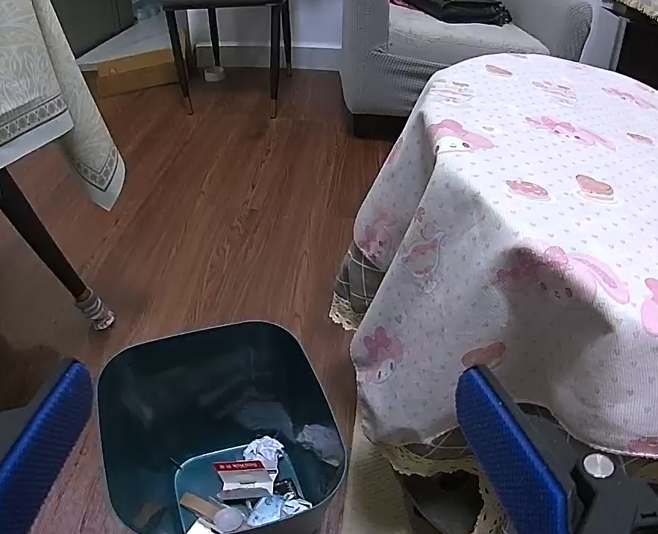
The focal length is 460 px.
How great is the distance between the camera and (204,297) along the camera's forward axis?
88.5 cm

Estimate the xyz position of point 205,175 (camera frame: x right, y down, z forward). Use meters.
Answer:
(-0.332, -0.247, 1.192)

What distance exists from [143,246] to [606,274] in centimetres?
95.2

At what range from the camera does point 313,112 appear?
1482 millimetres

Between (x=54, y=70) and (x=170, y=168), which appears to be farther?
(x=170, y=168)

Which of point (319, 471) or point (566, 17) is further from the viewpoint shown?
point (566, 17)

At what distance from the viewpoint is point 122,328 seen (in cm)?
81.4

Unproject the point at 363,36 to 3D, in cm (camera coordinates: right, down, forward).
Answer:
(10.4, -59.4, 108.8)

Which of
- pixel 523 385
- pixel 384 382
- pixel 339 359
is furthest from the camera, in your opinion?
pixel 339 359

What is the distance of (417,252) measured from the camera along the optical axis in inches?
13.09

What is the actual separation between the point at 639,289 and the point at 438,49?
3.471 feet

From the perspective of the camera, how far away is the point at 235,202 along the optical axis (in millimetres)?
1109

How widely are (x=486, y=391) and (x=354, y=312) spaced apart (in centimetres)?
43.3

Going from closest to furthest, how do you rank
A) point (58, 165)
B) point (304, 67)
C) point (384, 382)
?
1. point (384, 382)
2. point (58, 165)
3. point (304, 67)

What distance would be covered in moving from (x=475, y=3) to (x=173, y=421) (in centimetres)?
135.0

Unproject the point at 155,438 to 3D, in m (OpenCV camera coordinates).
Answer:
(-0.226, 0.235, 0.556)

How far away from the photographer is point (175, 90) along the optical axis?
1622mm

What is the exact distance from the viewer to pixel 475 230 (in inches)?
10.86

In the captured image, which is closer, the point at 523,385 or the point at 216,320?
the point at 523,385

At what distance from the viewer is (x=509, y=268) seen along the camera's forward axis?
9.99 inches

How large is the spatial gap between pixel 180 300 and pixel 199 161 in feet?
1.713

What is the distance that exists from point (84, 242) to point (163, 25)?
1.990 metres

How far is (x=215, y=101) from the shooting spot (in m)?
1.539
